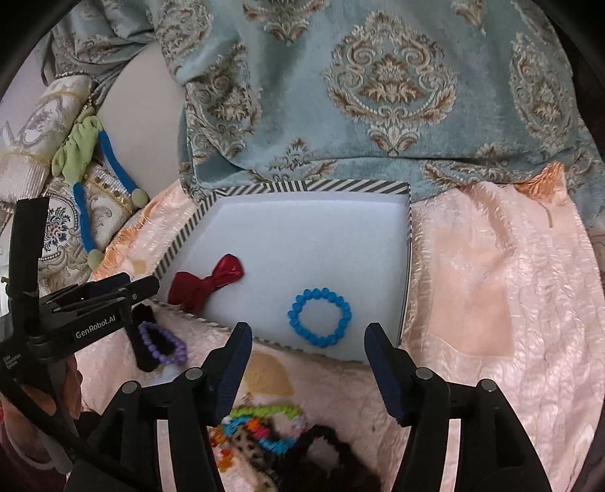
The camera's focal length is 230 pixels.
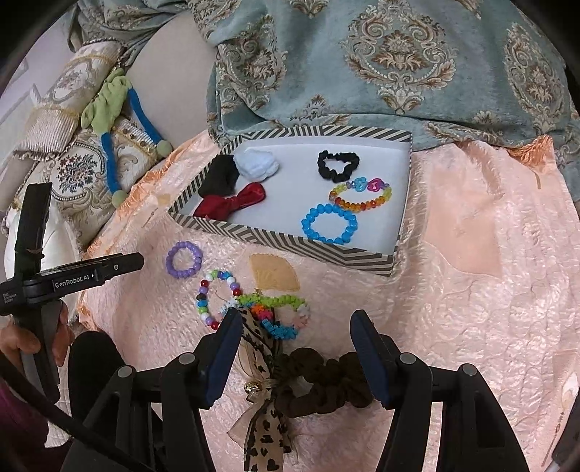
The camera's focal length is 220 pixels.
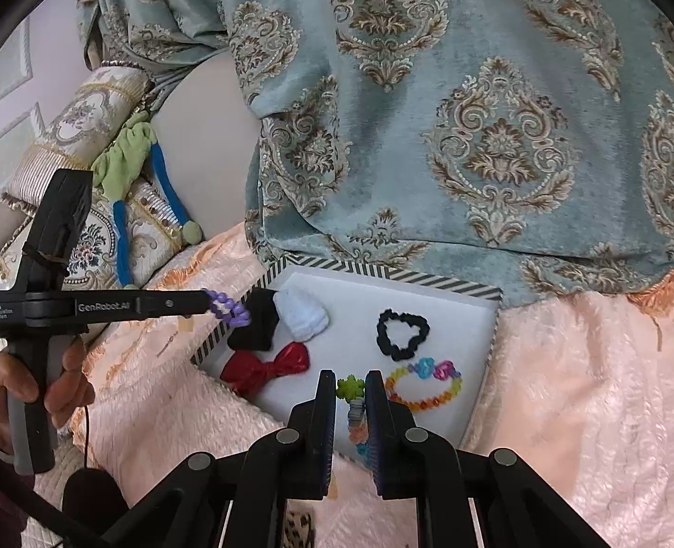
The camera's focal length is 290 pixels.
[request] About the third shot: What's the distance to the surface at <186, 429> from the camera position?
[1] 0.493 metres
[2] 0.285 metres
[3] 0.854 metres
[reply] 2
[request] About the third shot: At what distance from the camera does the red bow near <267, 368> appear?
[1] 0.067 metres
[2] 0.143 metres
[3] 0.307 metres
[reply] 3
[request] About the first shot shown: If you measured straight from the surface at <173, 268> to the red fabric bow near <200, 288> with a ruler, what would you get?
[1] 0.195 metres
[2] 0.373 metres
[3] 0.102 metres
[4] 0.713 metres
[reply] 3
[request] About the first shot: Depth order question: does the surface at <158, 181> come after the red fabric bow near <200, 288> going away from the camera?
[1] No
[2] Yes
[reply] 2
